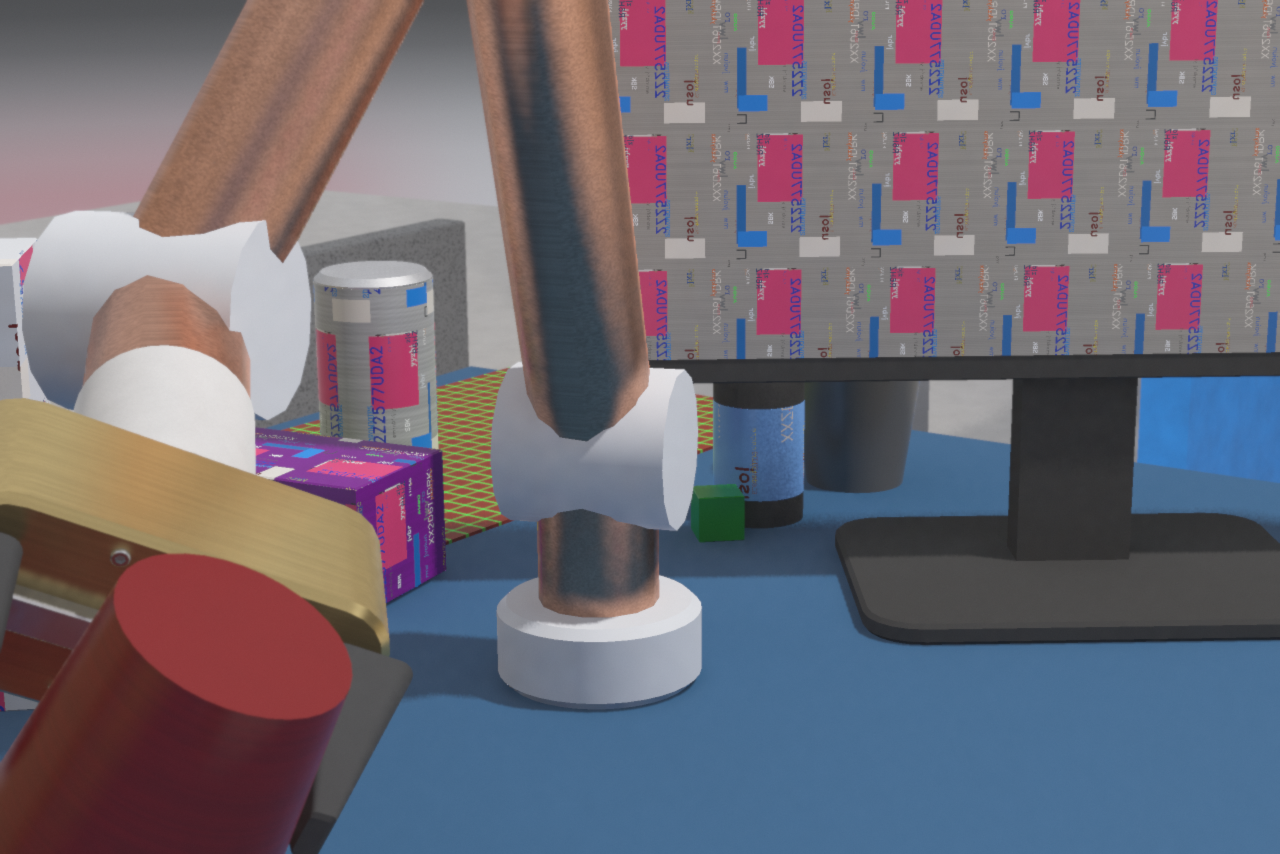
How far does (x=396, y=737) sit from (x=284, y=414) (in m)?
2.835

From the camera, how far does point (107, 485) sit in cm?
55.1

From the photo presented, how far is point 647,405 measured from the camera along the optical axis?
2.843ft

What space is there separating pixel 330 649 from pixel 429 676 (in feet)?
1.447

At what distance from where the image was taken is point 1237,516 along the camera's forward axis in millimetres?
1112

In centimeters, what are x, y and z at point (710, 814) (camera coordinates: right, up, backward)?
(2.6, -14.2, -78.6)

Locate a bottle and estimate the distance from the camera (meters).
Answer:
[761, 448], 1.122 meters

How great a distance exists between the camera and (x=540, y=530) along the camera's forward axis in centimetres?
90.1

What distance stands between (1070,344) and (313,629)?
0.590 meters

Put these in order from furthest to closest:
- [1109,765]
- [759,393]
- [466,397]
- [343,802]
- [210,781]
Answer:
[466,397]
[759,393]
[1109,765]
[343,802]
[210,781]

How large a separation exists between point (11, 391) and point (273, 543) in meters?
0.332

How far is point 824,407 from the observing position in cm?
118.3

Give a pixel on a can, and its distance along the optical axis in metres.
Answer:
[376, 352], 1.171 metres

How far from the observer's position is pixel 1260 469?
270.5 centimetres

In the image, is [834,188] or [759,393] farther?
[759,393]

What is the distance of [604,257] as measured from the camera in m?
0.824

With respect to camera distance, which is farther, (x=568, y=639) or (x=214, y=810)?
(x=568, y=639)

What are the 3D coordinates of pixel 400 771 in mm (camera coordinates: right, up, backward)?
(-92, -133, -827)

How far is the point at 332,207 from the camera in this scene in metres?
6.805
